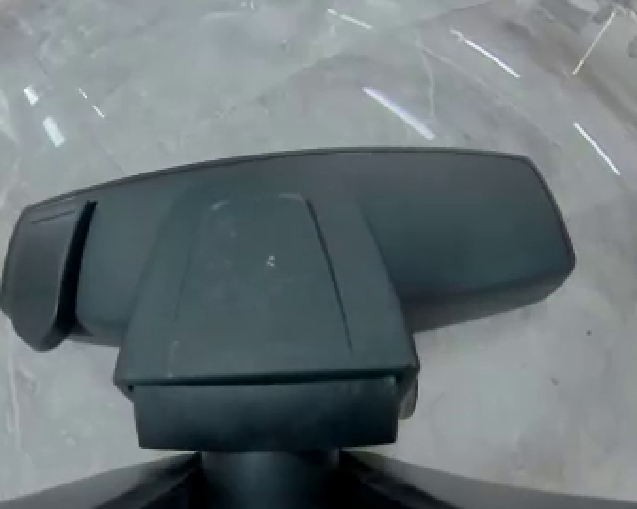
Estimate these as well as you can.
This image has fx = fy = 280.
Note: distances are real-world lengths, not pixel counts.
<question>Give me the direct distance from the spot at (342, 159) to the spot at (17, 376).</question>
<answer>21.0 cm</answer>
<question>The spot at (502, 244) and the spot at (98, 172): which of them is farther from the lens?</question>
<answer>the spot at (98, 172)</answer>
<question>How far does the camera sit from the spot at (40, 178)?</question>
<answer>15.6 cm</answer>
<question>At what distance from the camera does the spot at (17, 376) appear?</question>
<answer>9.9 cm</answer>
